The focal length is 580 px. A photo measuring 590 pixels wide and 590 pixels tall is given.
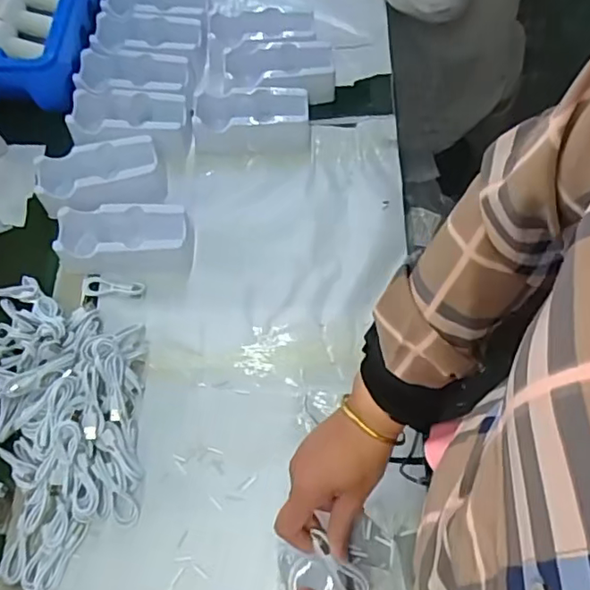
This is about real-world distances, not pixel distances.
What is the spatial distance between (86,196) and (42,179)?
3.21 inches

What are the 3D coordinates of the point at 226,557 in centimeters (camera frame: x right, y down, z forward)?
(-7.1, 27.1, 60.2)

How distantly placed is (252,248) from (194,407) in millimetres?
215

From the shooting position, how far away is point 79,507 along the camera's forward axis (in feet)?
1.969

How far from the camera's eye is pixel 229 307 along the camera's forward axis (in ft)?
2.354

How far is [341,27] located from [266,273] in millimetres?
443

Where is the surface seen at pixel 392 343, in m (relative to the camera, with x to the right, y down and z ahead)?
(0.075, 0.037, 0.447)

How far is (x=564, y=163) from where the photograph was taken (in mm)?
304

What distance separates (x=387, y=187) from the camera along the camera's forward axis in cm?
79.4

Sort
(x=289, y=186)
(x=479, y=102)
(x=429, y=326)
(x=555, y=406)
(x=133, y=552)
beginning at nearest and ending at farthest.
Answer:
(x=555, y=406) → (x=429, y=326) → (x=133, y=552) → (x=289, y=186) → (x=479, y=102)

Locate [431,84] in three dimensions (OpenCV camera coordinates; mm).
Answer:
(269, -415, 1150)

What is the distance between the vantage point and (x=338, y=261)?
741 mm

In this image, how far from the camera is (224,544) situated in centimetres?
60.7

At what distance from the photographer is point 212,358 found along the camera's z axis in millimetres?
694

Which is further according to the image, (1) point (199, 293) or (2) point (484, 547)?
(1) point (199, 293)

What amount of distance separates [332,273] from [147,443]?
299 millimetres

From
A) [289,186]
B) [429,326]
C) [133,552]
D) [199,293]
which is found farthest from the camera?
[289,186]

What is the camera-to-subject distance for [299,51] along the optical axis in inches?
33.19

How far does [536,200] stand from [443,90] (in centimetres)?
93.7

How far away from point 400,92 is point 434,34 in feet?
0.454

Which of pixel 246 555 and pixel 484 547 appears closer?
pixel 484 547

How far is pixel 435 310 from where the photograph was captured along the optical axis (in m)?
0.420

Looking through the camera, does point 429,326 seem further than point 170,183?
No
